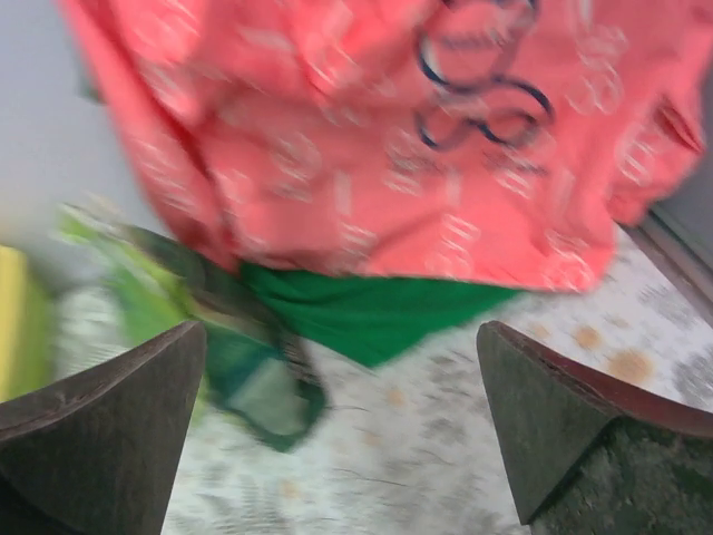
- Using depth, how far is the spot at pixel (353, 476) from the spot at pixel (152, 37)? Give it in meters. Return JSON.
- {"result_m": 0.357}
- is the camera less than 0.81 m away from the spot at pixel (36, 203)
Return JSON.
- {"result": true}
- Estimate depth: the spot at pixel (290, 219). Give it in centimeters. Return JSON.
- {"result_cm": 45.7}
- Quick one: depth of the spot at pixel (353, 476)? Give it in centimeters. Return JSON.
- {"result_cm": 38.9}
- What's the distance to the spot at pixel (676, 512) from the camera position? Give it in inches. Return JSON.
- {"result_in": 2.5}
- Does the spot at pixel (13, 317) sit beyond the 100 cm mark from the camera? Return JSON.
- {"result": false}
